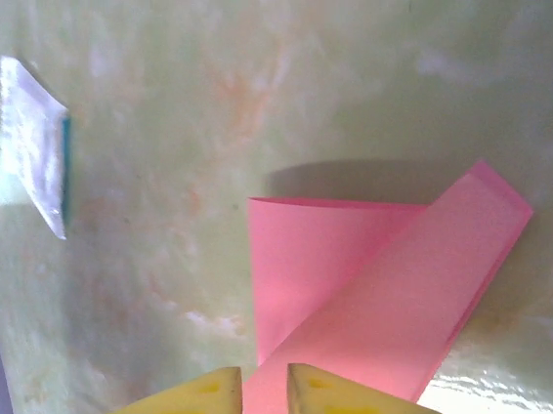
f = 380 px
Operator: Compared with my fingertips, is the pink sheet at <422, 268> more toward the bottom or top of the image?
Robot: Top
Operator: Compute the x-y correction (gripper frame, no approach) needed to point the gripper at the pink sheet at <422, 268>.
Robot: 4.1 cm to the right, 2.3 cm up
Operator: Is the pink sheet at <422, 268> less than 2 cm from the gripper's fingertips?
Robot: No
